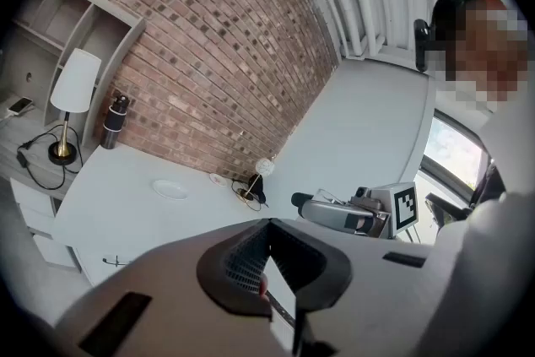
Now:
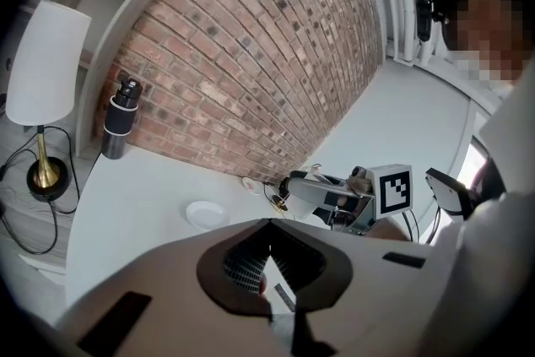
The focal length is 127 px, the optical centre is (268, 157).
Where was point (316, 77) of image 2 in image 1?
[263, 83]
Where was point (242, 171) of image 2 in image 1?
[209, 167]
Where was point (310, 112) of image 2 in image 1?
[265, 113]
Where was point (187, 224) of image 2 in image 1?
[154, 192]
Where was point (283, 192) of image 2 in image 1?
[249, 186]
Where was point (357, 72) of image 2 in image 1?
[308, 74]
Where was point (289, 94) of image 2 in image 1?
[240, 99]
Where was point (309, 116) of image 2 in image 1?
[264, 117]
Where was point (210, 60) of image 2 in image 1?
[173, 80]
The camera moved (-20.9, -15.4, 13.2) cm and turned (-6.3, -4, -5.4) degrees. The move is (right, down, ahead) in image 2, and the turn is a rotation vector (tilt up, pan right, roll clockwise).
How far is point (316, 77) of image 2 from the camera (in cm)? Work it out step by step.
In image 1: (263, 83)
Lens distortion: too large to triangulate
Depth ≈ 65.7 cm
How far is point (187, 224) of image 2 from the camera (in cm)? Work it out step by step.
In image 1: (154, 192)
Lens distortion: too large to triangulate
Depth ≈ 33.4 cm
